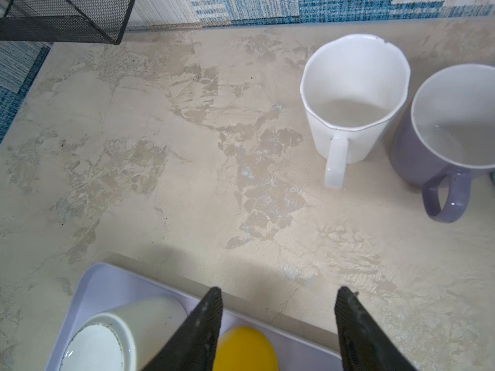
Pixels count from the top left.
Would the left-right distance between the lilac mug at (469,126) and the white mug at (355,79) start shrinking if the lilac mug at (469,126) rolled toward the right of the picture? no
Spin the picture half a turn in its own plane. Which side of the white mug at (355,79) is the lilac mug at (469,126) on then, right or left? left
